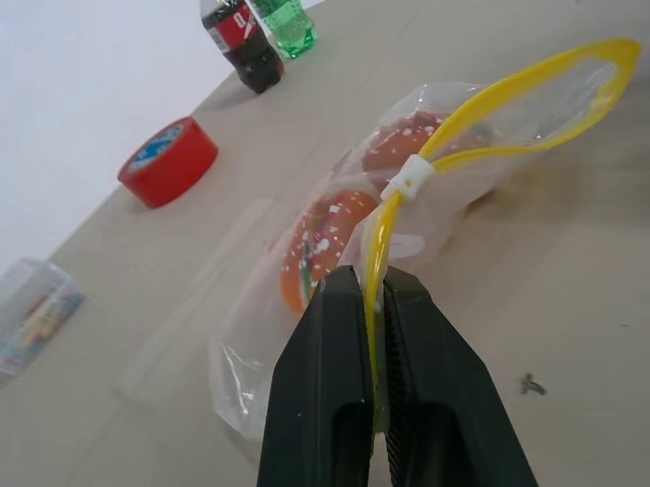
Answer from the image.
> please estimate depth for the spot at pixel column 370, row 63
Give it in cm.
41.1 centimetres
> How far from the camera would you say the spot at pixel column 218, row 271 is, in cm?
29.6 centimetres
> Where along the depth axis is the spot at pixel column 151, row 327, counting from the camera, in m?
0.297 metres
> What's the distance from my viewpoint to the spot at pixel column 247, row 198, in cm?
35.5 centimetres
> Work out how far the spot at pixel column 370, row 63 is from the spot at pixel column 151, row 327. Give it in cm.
32.5 centimetres
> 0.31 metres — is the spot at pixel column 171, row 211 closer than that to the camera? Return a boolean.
false
